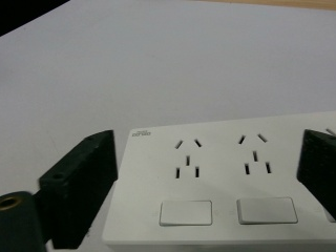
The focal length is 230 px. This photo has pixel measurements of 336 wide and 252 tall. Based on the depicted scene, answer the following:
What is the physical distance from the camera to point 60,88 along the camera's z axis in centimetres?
29.7

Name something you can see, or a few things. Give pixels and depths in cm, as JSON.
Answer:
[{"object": "power strip", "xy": [227, 184], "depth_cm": 13.4}]

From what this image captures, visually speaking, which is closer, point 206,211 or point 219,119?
point 206,211

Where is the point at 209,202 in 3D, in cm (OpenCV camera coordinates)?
(2.3, 4.3, 12.7)

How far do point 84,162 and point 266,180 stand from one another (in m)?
0.103

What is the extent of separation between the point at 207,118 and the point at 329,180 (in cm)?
13.3

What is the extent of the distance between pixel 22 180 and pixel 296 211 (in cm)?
21.4

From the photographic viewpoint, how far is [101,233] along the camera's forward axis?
158 mm

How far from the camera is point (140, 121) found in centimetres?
22.3

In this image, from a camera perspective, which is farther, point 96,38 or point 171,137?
point 96,38

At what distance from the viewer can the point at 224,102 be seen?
214mm

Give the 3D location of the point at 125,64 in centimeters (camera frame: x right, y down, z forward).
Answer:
(-5.5, -8.0, 30.3)

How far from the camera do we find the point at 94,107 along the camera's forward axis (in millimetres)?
254

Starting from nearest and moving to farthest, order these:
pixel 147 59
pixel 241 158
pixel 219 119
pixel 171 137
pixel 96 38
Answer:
pixel 241 158, pixel 171 137, pixel 219 119, pixel 147 59, pixel 96 38

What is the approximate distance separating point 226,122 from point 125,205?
0.293ft

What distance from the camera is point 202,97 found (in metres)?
0.226

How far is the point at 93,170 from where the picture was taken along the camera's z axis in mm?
79

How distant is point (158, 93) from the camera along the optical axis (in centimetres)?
24.7
